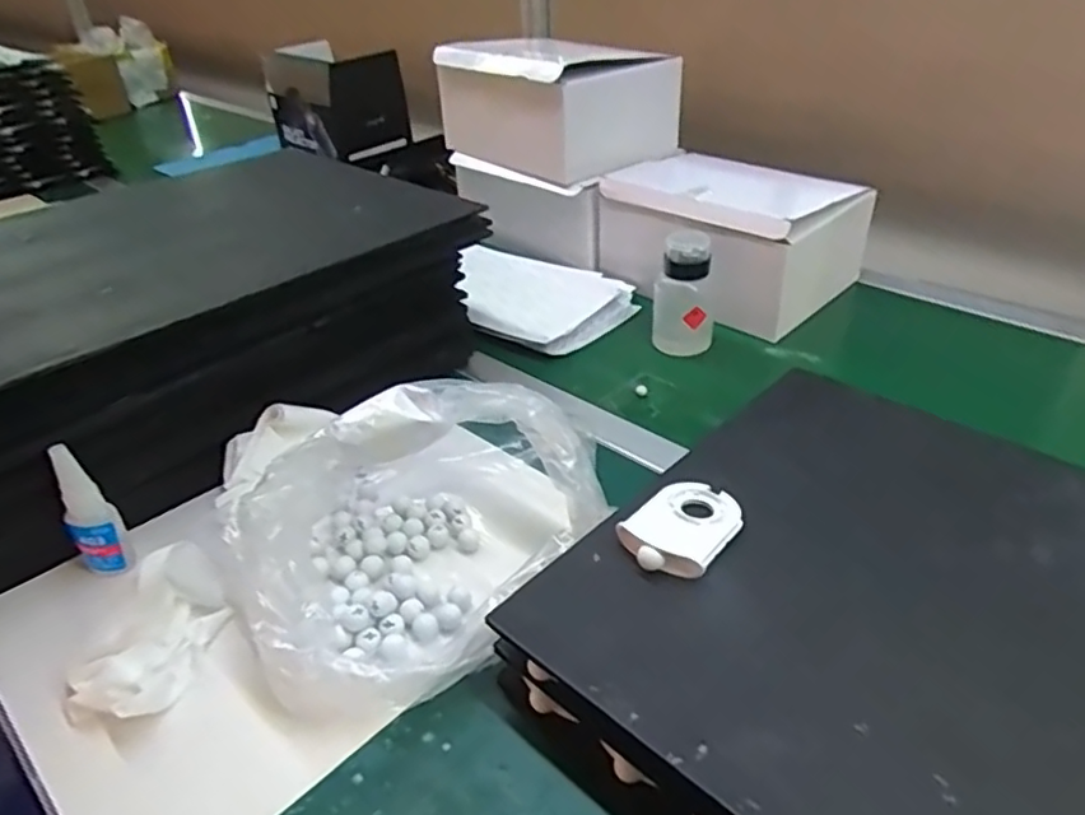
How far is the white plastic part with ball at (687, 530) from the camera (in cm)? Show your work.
Endpoints: (640, 568), (731, 495)
Real span ≈ 7.4 cm
Span in the image = √((731 − 640)² + (568 − 495)²) = 117 px
Focal length ≈ 750 px
Distance from the camera = focal length × real span / span in the image = 750 × 7.4 / 117 = 47.4 cm
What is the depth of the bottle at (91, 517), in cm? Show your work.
Endpoints: (55, 444), (118, 573)
Real span ≈ 9.9 cm
Span in the image = √((118 − 55)² + (573 − 444)²) = 144 px
Distance from the camera = focal length × real span / span in the image = 750 × 9.9 / 144 = 51.6 cm
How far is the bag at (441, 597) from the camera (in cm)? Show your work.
Endpoints: (252, 643), (584, 430)
Real span ≈ 27.5 cm
Span in the image = √((584 − 252)² + (643 − 430)²) = 394 px
Distance from the camera = focal length × real span / span in the image = 750 × 27.5 / 394 = 52.3 cm
